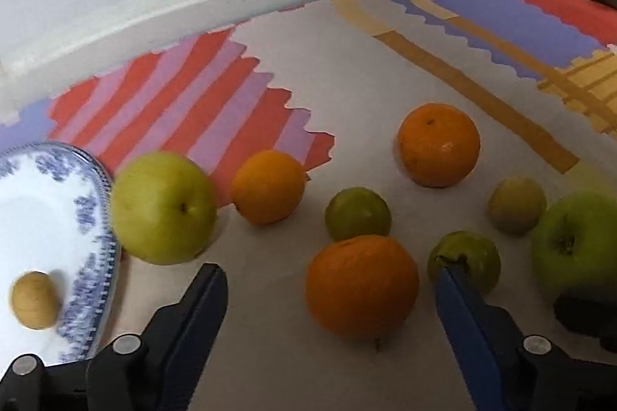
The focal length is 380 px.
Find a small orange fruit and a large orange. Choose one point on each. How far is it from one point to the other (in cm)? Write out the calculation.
Small orange fruit: pixel (436, 138), depth ≈ 17.1 cm
Large orange: pixel (361, 286), depth ≈ 11.8 cm
Offset across the image ≈ 6.5 cm
Depth offset = 17.1 - 11.8 = 5.3 cm
Total distance = √(offset across the image² + depth offset²) = √(6.5² + 5.3²) = 8.4 cm
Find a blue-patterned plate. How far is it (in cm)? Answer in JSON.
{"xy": [30, 208], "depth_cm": 17.8}
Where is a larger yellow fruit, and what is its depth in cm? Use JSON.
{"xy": [165, 211], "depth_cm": 13.7}
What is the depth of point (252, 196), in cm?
16.1
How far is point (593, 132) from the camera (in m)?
0.22
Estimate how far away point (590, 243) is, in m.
0.12
